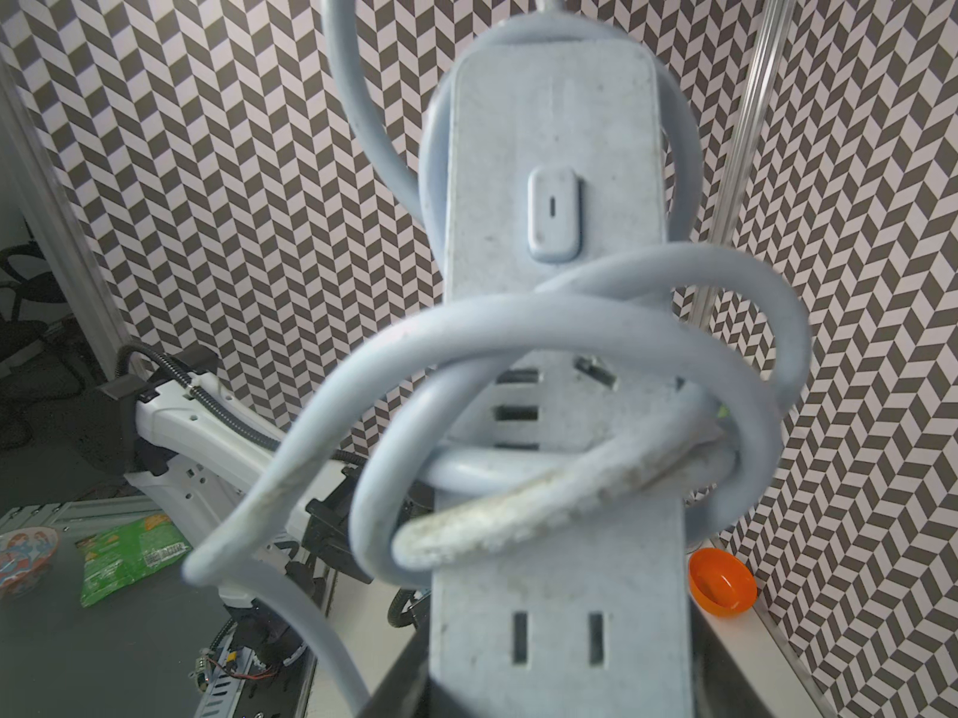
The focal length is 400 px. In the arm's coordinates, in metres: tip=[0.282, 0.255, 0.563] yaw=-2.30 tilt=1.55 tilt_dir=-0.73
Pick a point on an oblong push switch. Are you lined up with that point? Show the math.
Oblong push switch: at (552, 183)
Spot straight below the gripper: (544, 602)
Gap right in the image ≈ -0.009 m
Gap up in the image ≈ 0.027 m
Image right, in the arm's axes = (cos(yaw), sin(yaw)) = (cos(-2.30), sin(-2.30)) = (-0.666, -0.746)
Image up, in the arm's axes = (-sin(yaw), cos(yaw)) = (0.746, -0.666)
Move = gap right * image right + gap up * image up = -0.009 * (-0.666, -0.746) + 0.027 * (0.746, -0.666) = (0.026, -0.011) m
Target = tip + move = (0.282, 0.255) + (0.026, -0.011) = (0.308, 0.244) m
Length of the move = sqrt(0.026^2 + (-0.011)^2) = 0.028 m
Lined up (within 0.02 m)? 0.028 >= 0.02, so no
